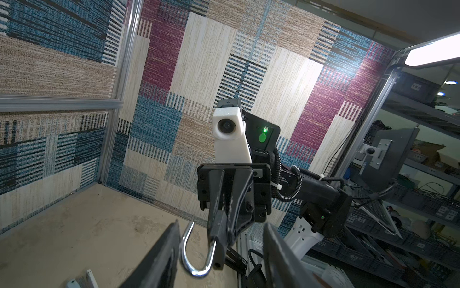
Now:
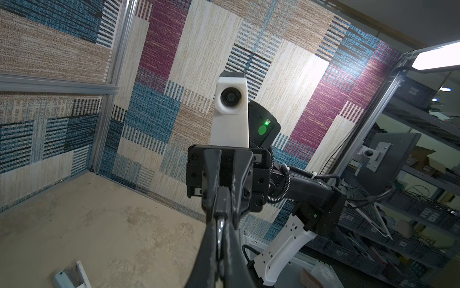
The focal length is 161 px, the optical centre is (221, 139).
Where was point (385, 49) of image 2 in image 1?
[378, 48]
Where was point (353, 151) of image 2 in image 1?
[354, 149]
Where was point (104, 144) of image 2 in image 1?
[111, 156]
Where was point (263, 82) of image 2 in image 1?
[260, 88]
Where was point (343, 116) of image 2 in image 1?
[341, 115]
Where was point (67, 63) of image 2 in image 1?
[76, 83]
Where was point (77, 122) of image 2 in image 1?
[85, 136]
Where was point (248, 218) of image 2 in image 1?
[254, 224]
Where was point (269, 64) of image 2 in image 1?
[265, 70]
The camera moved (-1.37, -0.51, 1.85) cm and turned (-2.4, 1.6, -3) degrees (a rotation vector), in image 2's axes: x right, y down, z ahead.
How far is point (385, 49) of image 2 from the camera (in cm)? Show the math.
In image 1: (378, 48)
Lens distortion: small, but non-square pixels can throw off triangulation
Depth ≈ 59.8 cm
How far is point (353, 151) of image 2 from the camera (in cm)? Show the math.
In image 1: (354, 149)
Lens distortion: small
Without the rotation = (354, 149) rotated by (2.4, -1.6, 3) degrees = (346, 149)
Shift in x = 346 - 353 = -7 px, too small to triangulate
Depth ≈ 67.1 cm
